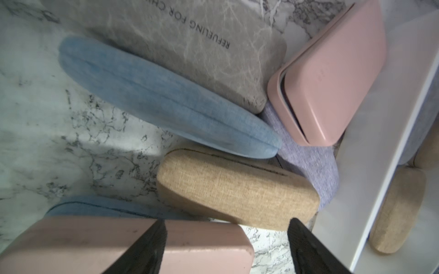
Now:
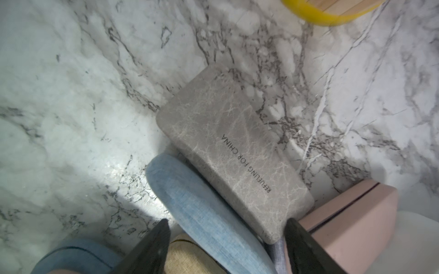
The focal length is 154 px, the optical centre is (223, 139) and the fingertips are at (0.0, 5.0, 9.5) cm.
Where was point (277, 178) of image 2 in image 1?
[231, 25]
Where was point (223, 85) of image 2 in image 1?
out of view
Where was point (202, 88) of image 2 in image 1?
out of view
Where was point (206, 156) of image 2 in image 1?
[130, 25]
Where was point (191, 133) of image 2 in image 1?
out of view
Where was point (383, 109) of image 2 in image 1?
out of view
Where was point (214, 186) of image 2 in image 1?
[162, 63]
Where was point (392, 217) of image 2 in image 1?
[383, 36]
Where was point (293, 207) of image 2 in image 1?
[264, 56]
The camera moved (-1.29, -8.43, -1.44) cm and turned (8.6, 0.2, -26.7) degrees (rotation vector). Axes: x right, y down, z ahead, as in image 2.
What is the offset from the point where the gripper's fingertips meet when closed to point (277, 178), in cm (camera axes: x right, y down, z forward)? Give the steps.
In image 1: (231, 25)
Lens distortion: small
Without the rotation = (231, 25) rotated by (-8.6, -0.2, 26.7) degrees = (271, 71)
Shift in y = 71 - 178 = -107 px
Pixels from centre = 71 - 139 = -68 px
Depth = (focal length × move down - pixels from centre × move ahead) / shift = (154 × (-8.43) - (-68) × (-1.44)) / (-107) = (-1298.22 - 97.92) / (-107) = -1396.14 / (-107) = 13.0 cm
Right of the camera ≈ 4.6 cm
Down from the camera ≈ 3.1 cm
Offset = (right, down, depth) - fingertips = (4.6, 3.1, 13.0) - (0.0, 5.0, 9.5) = (4.6, -1.9, 3.5) cm
Between the fingers? no
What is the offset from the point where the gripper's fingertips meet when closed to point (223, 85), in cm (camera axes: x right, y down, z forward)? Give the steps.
In image 1: out of view, so can't triangulate
Depth by eye ≈ 11.5 cm
Right of the camera ≈ 0.0 cm
Down from the camera ≈ -3.7 cm
Offset = (right, down, depth) - fingertips = (0.0, -3.7, 11.5) - (0.0, 5.0, 9.5) = (0.0, -8.7, 2.0) cm
Between the fingers? no
